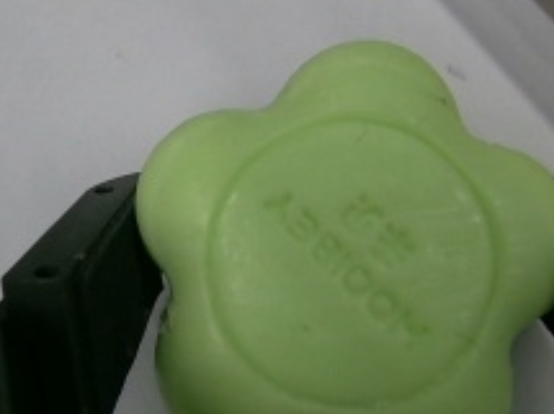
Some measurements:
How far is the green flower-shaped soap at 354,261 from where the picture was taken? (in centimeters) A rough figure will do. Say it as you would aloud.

Seven centimetres.

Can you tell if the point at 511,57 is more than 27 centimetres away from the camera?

No.

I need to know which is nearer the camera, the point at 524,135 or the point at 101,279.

The point at 101,279.

